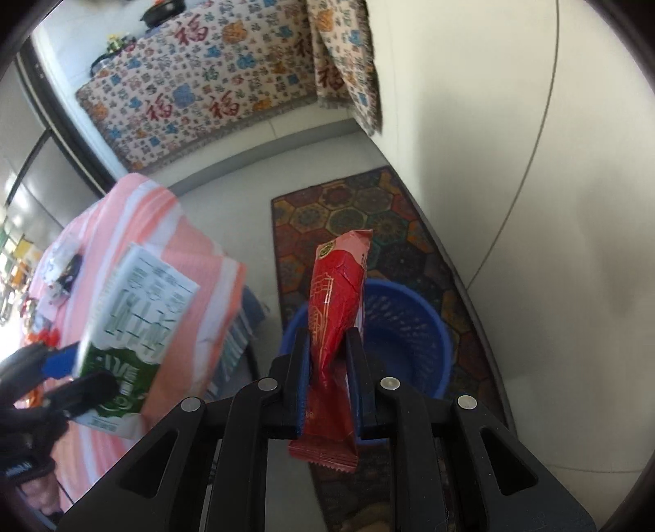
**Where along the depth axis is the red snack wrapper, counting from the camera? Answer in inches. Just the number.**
5.1

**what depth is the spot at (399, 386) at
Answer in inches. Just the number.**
3.1

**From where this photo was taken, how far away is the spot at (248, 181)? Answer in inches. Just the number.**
40.5

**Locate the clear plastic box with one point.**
clear plastic box not found

